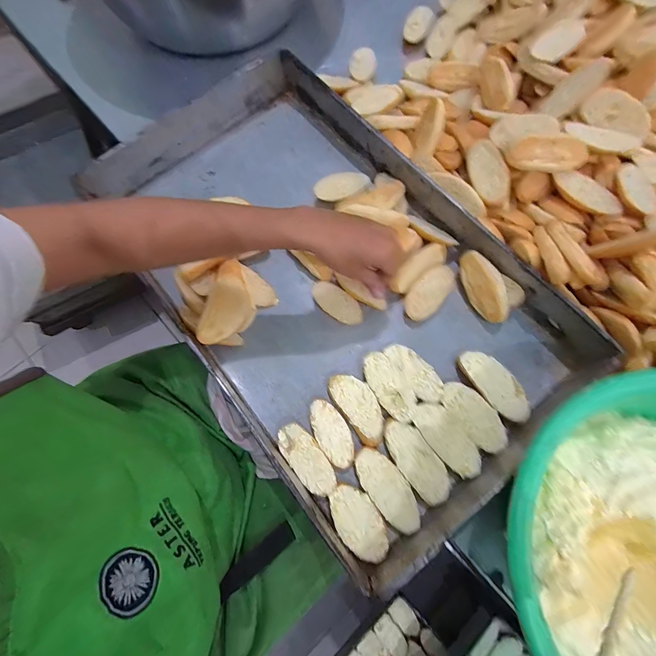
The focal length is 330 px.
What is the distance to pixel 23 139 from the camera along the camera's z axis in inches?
42.60

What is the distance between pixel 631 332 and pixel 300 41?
703 millimetres

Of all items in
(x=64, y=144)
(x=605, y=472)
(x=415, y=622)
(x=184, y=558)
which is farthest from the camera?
(x=64, y=144)

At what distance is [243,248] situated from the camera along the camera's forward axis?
307mm

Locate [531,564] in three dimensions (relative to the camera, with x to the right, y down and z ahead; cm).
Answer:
(16.1, 18.7, 26.1)

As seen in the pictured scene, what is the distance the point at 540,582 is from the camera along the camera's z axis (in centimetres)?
25.7

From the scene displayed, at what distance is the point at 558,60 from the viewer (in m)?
0.454

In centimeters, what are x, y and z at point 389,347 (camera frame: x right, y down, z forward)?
(7.8, 2.5, 42.0)

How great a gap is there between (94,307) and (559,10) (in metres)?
1.273

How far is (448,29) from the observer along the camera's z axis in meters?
0.553

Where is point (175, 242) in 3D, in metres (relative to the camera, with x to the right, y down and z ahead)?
(-0.134, -0.075, 0.291)

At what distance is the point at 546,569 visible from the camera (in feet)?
0.846

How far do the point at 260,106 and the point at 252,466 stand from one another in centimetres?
55.0

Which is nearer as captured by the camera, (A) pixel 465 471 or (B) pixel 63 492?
(B) pixel 63 492

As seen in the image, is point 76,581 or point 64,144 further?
point 64,144

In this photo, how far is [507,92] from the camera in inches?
18.73

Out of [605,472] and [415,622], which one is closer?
[605,472]

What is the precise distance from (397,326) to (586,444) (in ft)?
0.745

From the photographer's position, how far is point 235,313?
40.9 centimetres

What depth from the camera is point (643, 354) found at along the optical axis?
35.1cm

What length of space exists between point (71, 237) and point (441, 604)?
991 millimetres

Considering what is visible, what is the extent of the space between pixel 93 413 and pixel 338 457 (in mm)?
241

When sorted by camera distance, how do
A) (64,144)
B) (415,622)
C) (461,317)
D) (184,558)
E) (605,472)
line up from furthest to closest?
(64,144), (415,622), (461,317), (605,472), (184,558)
